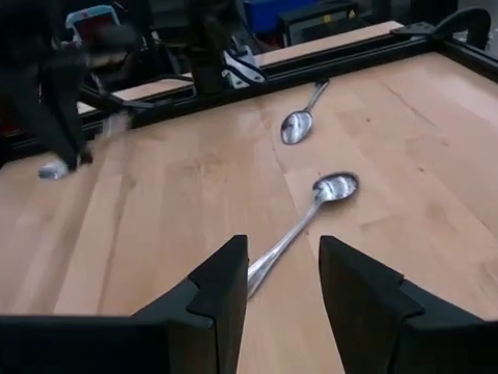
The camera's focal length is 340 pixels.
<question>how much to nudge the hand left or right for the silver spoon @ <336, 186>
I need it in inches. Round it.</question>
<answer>right 3 inches</answer>
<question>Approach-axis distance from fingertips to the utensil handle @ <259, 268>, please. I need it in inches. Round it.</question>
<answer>6 inches</answer>
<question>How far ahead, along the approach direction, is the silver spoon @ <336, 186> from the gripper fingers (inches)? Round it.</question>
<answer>8 inches</answer>
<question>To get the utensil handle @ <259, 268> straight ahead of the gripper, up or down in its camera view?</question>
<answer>down</answer>
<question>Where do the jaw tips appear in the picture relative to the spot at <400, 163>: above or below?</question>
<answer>below</answer>
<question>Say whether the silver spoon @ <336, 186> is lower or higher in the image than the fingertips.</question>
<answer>higher</answer>
